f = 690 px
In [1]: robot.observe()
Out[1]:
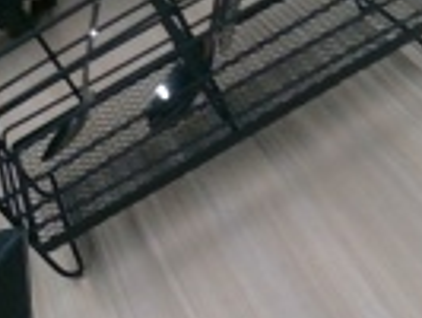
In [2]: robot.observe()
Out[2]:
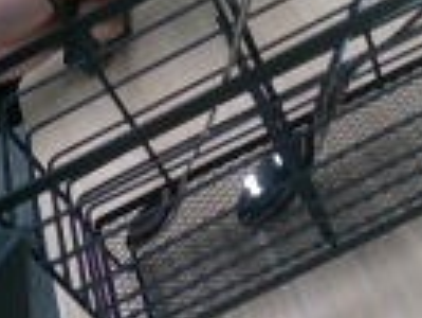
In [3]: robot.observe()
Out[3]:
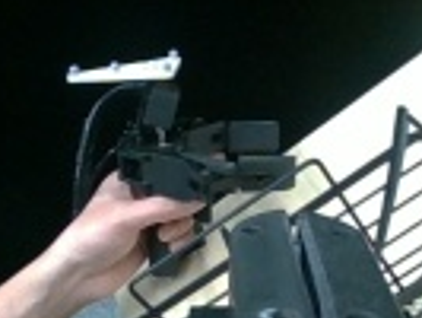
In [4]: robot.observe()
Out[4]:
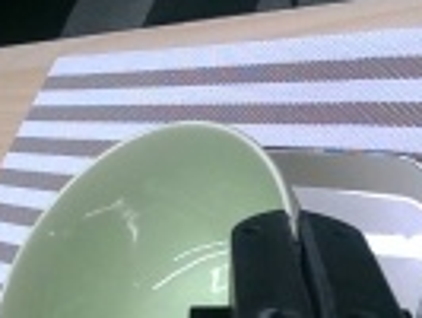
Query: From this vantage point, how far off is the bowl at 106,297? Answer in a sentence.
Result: It's about 267 millimeters away.
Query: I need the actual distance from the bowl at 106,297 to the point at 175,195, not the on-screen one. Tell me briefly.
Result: Close to 49 millimeters.
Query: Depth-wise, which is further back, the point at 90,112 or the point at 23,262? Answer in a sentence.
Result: The point at 90,112 is the more distant one.
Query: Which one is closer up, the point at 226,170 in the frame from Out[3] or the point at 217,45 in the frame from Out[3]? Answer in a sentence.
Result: It looks like the point at 226,170 in the frame from Out[3] is nearer.
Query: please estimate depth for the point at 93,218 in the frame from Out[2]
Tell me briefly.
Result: Somewhere near 380 millimeters.
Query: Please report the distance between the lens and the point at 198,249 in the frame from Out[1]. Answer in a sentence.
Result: The camera is 297 millimeters from the point at 198,249 in the frame from Out[1].
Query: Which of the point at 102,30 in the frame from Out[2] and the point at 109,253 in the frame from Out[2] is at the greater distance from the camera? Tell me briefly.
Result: the point at 102,30 in the frame from Out[2]
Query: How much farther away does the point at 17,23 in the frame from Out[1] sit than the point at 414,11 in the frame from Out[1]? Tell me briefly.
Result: Roughly 139 millimeters.
